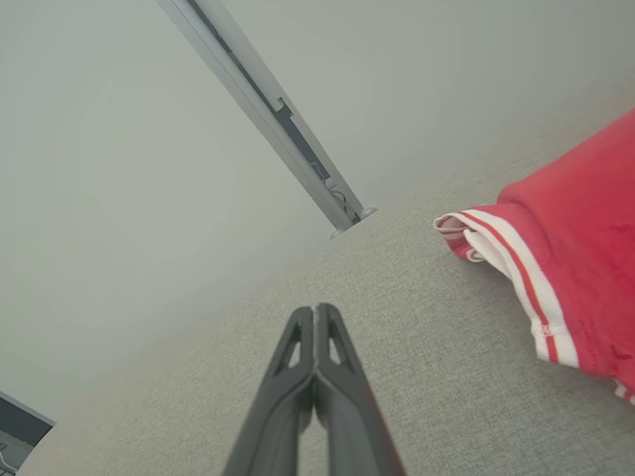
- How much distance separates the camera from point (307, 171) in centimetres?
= 74
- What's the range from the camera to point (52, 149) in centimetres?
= 70
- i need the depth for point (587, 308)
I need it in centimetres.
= 16
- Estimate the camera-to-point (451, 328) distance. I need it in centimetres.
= 25
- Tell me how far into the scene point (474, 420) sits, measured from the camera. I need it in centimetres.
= 19
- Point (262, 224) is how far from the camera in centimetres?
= 78
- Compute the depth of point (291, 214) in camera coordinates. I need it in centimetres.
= 77
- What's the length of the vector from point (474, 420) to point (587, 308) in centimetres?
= 8
